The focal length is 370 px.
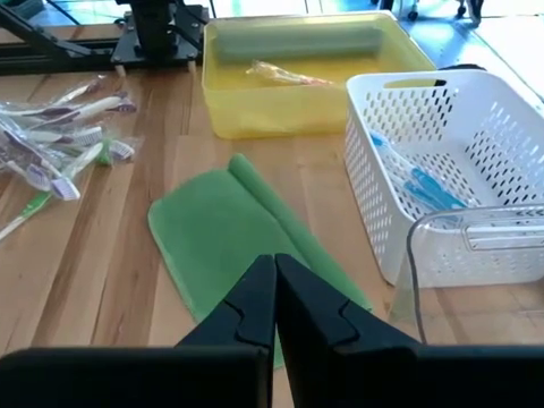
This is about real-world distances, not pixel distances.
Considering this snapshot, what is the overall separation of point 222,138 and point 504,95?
0.280 m

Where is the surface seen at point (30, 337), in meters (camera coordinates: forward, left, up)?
(0.257, 0.180, -0.099)

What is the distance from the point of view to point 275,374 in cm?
24.7

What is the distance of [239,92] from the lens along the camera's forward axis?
37.7 centimetres

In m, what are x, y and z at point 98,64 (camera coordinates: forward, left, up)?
(0.522, 0.259, 0.208)

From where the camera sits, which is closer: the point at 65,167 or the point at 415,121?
the point at 65,167

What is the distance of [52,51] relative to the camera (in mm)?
504

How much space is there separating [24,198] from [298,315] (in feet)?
1.235

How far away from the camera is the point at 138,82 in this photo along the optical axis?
0.511 meters

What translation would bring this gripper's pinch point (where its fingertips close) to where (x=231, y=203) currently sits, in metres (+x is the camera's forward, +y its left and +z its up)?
(0.229, 0.040, 0.019)

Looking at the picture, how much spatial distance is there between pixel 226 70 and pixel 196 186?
0.234 metres

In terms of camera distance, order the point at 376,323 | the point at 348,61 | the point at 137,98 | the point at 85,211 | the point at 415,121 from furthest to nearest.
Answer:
the point at 348,61
the point at 137,98
the point at 415,121
the point at 85,211
the point at 376,323

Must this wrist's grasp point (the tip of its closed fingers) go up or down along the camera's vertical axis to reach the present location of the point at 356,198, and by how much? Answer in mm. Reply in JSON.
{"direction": "up", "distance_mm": 23}

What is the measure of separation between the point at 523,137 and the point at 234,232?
0.855ft

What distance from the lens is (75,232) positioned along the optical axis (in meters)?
0.325

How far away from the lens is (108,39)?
22.30 inches

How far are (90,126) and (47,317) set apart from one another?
21.6cm

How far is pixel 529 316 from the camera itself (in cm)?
28.3

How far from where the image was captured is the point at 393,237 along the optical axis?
0.262 meters

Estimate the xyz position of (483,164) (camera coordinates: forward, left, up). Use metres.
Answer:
(0.376, -0.207, 0.039)

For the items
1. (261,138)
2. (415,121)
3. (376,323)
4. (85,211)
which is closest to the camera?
(376,323)

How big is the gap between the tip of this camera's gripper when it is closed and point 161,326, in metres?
0.193

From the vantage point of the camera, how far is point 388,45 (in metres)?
0.512

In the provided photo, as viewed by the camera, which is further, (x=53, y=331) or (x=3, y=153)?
(x=3, y=153)

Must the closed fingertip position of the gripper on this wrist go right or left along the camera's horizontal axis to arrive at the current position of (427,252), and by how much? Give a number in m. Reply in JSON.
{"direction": "right", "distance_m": 0.096}

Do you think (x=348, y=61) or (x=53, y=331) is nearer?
(x=53, y=331)

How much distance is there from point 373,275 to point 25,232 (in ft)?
1.028
